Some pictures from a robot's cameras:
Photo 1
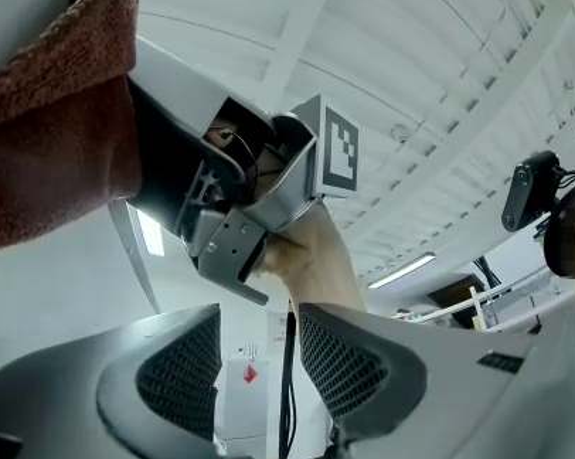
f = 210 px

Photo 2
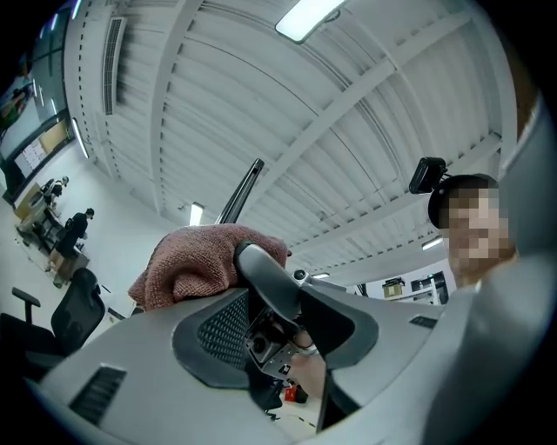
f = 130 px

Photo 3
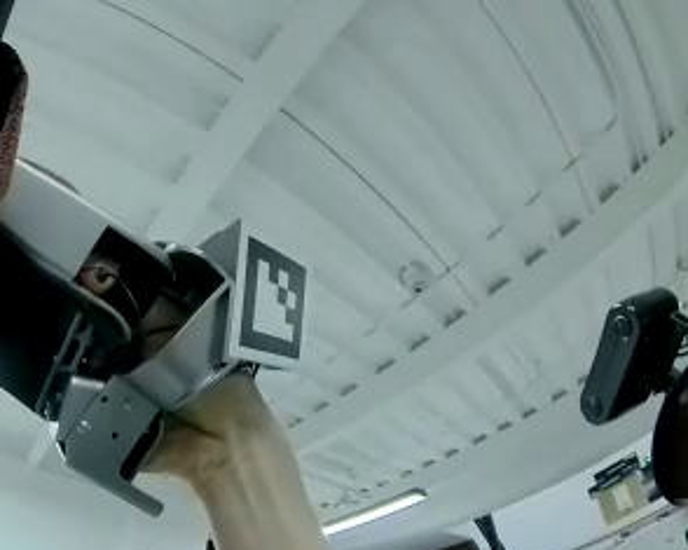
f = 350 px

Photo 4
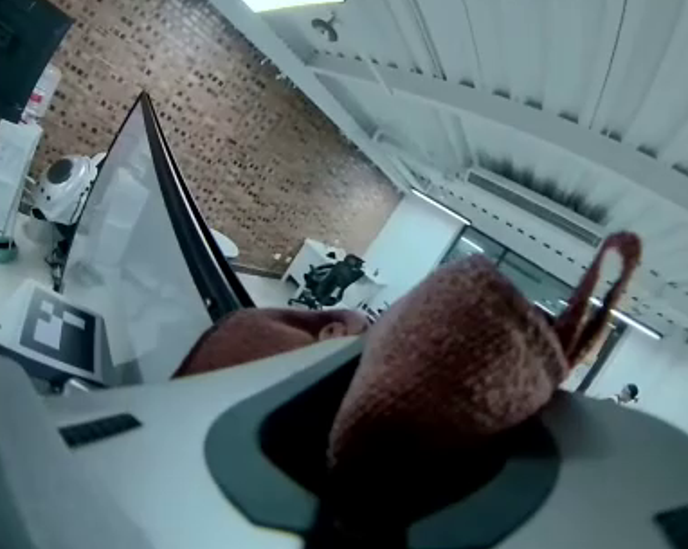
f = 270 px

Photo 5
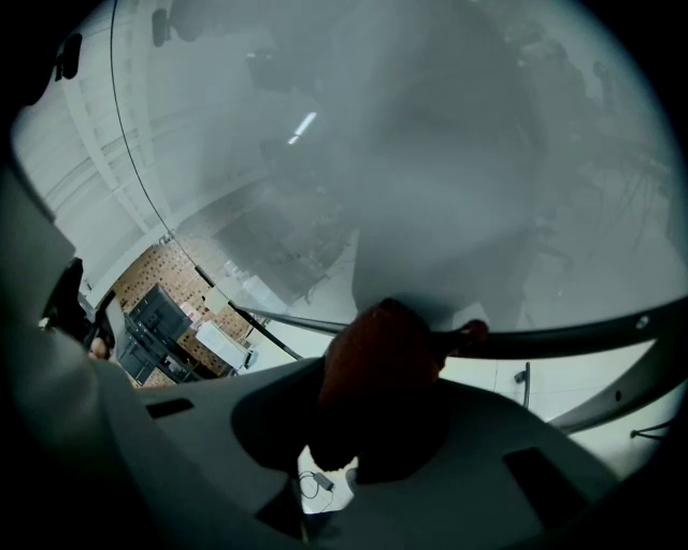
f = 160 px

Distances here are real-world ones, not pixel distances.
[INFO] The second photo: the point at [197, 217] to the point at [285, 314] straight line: 2.3 m
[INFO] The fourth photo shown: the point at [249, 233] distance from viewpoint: 3.5 m
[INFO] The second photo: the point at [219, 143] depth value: 1.4 m
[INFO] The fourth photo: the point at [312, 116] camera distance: 2.9 m
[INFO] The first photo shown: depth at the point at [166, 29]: 0.7 m
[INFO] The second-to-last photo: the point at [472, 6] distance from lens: 0.8 m
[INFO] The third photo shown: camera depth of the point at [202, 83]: 1.1 m
